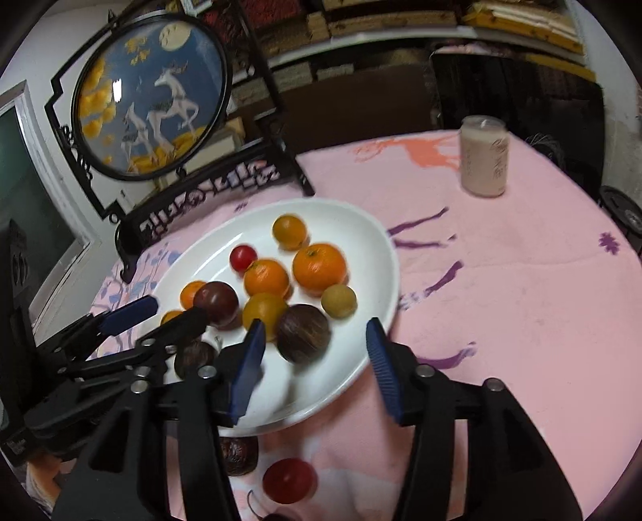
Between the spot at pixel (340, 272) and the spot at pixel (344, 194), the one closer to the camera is the spot at pixel (340, 272).
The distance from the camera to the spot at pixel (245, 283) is 20.6 centimeters.
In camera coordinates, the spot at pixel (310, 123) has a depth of 95.8 centimeters.
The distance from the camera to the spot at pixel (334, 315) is 17.6 centimeters.
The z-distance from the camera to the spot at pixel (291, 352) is 15.5 centimeters.
